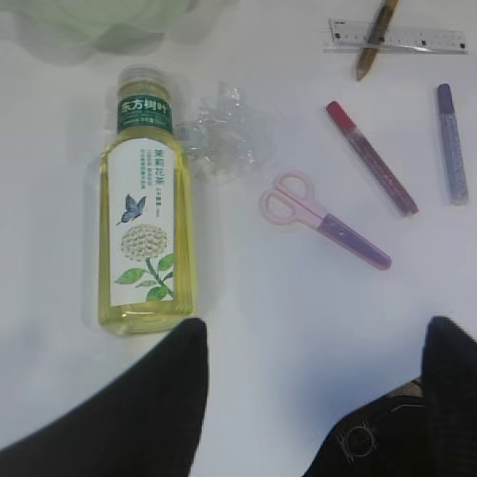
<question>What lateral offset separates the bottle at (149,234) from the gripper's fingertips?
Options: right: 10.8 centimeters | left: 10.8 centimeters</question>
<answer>left: 10.8 centimeters</answer>
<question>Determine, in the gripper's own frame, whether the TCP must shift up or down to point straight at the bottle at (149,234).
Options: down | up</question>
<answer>down</answer>
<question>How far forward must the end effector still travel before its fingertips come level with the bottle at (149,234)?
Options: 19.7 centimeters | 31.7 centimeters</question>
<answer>19.7 centimeters</answer>
